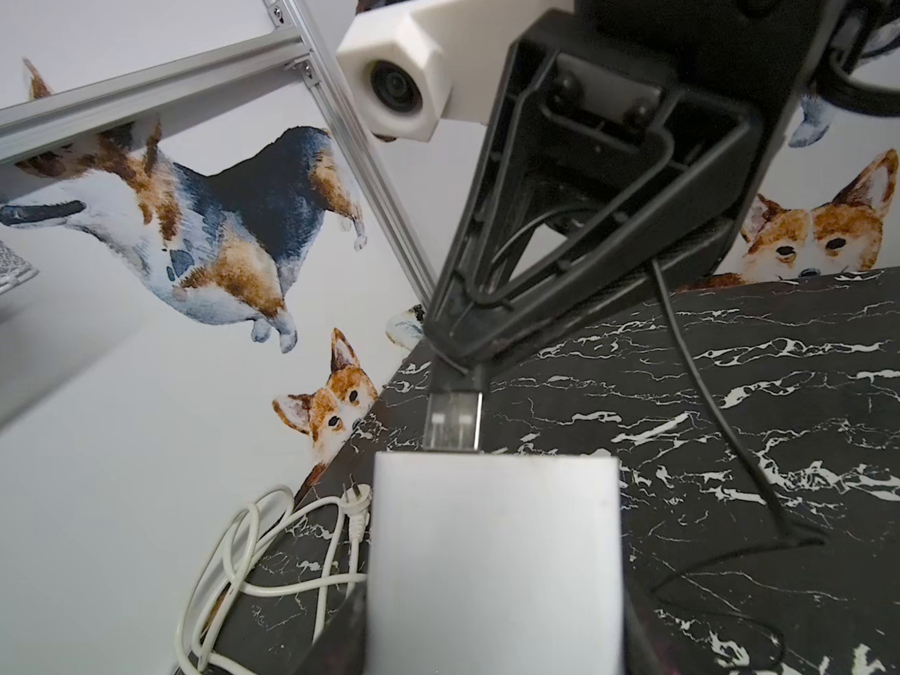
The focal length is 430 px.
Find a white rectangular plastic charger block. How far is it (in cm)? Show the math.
Location: (494, 670)
Opposite edges: (368, 604), (622, 604)
Size in pixels = 622 - 368 = 254 px
True size: about 4.2 cm
Distance = focal length * true size / size in pixels = 430 * 4.2 / 254 = 7.1 cm
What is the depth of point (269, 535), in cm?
49.8
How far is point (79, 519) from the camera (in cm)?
39.0
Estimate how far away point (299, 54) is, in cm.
57.2
